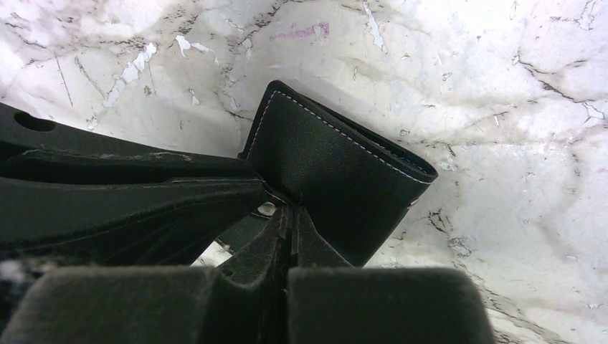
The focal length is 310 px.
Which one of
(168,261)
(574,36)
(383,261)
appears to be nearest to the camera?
(574,36)

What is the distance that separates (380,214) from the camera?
13.5 centimetres

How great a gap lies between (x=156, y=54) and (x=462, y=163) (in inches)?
6.07

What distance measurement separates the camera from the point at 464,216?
0.458 ft

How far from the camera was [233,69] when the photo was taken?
0.478 feet

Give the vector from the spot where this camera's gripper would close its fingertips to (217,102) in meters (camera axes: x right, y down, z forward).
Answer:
(-0.039, -0.055, 0.007)

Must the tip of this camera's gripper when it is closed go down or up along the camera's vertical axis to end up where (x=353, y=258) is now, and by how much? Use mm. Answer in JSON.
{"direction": "down", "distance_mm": 22}

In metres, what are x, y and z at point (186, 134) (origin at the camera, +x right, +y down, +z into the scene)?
(-0.066, -0.022, 0.173)

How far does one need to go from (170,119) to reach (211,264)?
4.19 inches

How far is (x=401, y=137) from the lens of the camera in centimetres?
13.3

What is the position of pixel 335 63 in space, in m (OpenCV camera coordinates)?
(0.012, -0.046, 0.129)

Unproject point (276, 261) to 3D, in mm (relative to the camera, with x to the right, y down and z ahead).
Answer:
(-8, 24, 85)

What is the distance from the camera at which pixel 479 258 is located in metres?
0.147

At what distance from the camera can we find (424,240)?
0.499 feet

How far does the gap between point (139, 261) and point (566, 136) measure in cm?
16.2

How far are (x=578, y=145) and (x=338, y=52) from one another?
0.096m

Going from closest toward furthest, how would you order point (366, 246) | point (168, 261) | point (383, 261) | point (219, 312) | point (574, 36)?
point (219, 312), point (574, 36), point (168, 261), point (366, 246), point (383, 261)

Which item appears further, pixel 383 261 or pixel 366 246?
pixel 383 261

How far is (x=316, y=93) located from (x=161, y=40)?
0.271 ft

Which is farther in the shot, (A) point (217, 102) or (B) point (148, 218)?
(A) point (217, 102)

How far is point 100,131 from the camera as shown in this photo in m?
0.197

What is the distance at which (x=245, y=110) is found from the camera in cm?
15.3

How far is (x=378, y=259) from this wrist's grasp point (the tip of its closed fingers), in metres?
0.055

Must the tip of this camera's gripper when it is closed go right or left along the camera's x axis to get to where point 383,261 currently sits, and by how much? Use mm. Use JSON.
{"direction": "right", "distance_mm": 47}

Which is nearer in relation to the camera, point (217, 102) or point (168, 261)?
point (168, 261)

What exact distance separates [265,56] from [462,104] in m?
0.084

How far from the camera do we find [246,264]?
8.0 cm
